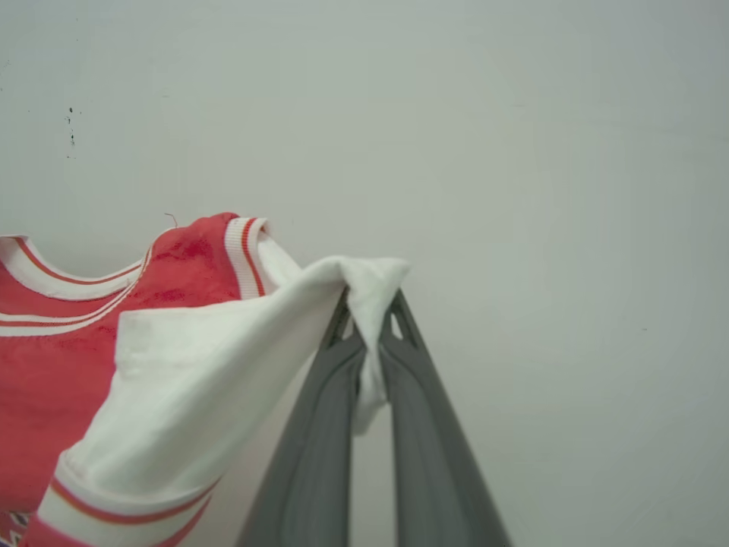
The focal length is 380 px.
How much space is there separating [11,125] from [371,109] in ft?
1.129

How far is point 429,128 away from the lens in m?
0.302

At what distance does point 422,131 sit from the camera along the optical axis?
0.995 feet

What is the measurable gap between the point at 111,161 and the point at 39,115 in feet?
0.271

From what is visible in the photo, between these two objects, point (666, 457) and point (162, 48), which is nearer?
point (162, 48)

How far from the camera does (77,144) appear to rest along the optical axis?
1.096ft

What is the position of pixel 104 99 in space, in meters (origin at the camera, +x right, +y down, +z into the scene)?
(-0.232, -0.156, 0.321)

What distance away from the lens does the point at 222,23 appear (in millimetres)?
303

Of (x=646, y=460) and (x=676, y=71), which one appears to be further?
(x=646, y=460)

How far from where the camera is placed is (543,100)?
0.941 feet

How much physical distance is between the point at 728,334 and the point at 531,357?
18.7 cm

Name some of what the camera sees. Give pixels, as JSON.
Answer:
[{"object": "striped collar", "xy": [17, 296]}]

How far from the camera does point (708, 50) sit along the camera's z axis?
10.39 inches

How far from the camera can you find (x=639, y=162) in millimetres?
285

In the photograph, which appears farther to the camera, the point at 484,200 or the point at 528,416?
the point at 528,416

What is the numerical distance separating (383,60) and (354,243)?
154 mm

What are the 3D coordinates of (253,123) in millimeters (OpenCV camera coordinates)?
(-95, -129, 315)

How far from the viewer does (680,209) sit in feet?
0.937
